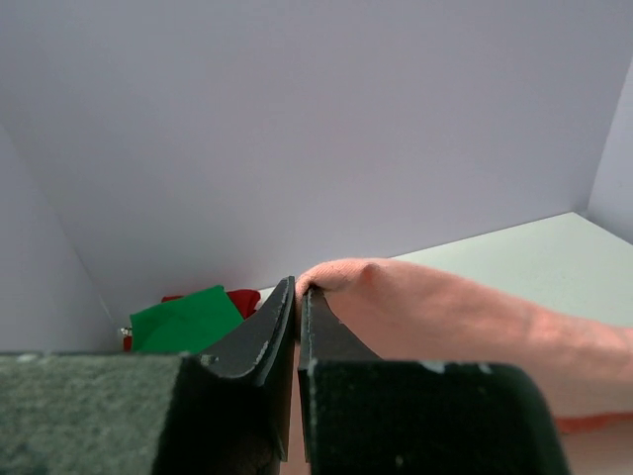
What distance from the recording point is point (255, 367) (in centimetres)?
6.9

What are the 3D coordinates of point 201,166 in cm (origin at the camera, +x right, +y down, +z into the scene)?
(-20.7, -13.3, 70.3)

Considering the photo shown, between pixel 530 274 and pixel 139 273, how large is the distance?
821 mm

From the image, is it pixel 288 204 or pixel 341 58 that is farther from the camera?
pixel 288 204

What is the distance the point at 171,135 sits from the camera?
661 mm

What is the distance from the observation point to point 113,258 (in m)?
0.752

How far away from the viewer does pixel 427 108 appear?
2.485ft

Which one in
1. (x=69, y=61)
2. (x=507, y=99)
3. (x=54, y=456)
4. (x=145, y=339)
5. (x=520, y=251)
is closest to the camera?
(x=54, y=456)

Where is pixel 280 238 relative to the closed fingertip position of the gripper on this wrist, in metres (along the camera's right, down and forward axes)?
(-0.068, -0.020, 0.677)

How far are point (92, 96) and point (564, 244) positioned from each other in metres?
1.008

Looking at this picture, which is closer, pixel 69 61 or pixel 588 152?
pixel 69 61

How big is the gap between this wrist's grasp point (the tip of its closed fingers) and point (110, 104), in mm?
610

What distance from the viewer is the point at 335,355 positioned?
0.251ft

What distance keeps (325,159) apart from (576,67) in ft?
1.847

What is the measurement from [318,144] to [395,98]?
0.553 feet

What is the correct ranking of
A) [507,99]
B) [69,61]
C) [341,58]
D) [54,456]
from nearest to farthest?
1. [54,456]
2. [69,61]
3. [341,58]
4. [507,99]

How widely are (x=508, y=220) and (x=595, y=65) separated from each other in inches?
14.65

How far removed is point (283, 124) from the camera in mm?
701

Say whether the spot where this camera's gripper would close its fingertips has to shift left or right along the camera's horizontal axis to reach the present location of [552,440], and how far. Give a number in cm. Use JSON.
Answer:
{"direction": "right", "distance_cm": 2.5}

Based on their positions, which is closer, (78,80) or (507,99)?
(78,80)

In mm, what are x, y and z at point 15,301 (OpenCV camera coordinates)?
(-411, 84, 525)

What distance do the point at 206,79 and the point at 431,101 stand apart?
0.424m

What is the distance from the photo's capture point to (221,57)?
0.619 metres

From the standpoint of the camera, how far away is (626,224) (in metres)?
0.907

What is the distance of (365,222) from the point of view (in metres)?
0.860

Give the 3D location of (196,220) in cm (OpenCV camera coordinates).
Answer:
(-23.1, -3.9, 75.4)

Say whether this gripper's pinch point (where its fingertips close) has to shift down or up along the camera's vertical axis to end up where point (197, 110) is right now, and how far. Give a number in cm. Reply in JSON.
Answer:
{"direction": "up", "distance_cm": 23.6}
